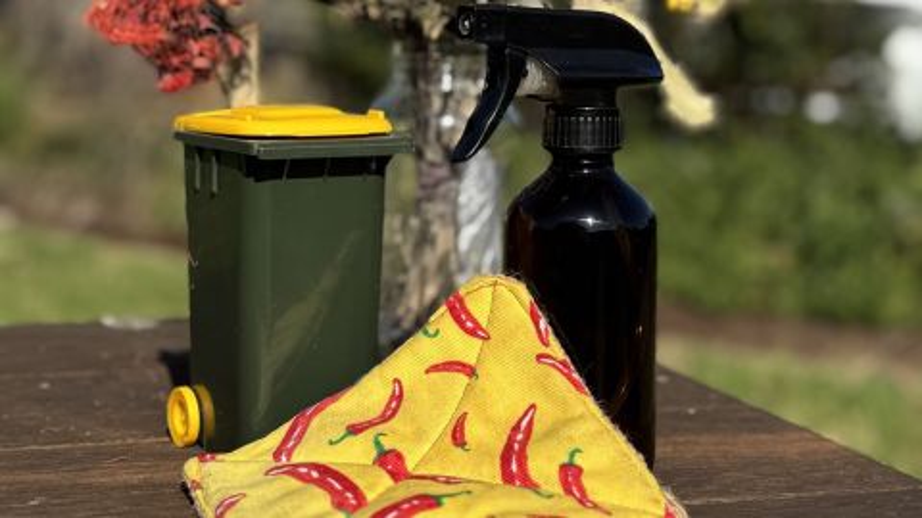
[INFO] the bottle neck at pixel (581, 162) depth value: 892 millimeters
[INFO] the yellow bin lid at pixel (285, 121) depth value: 913 millimeters
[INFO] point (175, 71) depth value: 1028 millimeters
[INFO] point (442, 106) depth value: 1121 millimeters
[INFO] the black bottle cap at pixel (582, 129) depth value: 888 millimeters
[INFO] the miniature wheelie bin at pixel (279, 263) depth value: 920 millimeters
